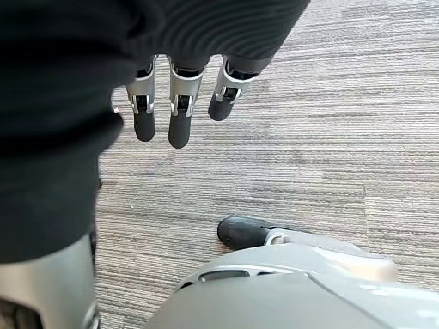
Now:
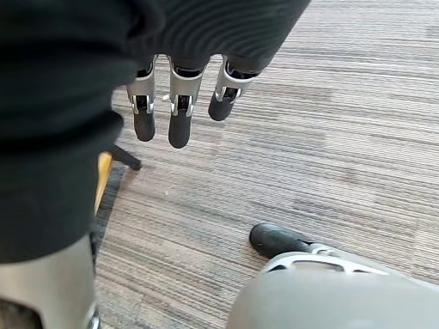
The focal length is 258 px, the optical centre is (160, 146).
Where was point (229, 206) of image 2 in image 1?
[194, 207]
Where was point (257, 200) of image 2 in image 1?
[219, 196]
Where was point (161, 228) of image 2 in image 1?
[131, 242]
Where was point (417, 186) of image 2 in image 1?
[358, 156]
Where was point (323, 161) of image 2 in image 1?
[271, 147]
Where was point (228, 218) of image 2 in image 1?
[195, 219]
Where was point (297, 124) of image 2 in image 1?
[243, 117]
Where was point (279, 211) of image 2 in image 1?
[241, 203]
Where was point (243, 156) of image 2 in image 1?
[199, 156]
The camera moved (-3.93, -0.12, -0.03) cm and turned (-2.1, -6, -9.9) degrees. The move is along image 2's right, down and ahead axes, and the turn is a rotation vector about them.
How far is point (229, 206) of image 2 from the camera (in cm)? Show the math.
Same point in image 1: (194, 207)
Lens distortion: small
Corrected for the turn = (194, 207) rotated by (2.1, 6, 9.9) degrees = (211, 205)
Parallax in x = 211 - 229 = -18 px
Pixels from centre = 211 - 160 = 51 px
Depth = (focal length * move right - pixels from centre * move ahead) / parallax = (258 * (-3.93) - 51 * (-0.03)) / (-18) = (-1013.94 - (-1.53)) / (-18) = -1012.41 / (-18) = 56.2 cm
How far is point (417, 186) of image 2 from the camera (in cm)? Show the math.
Same point in image 1: (358, 156)
Lens distortion: too large to triangulate
Depth ≈ 45.5 cm
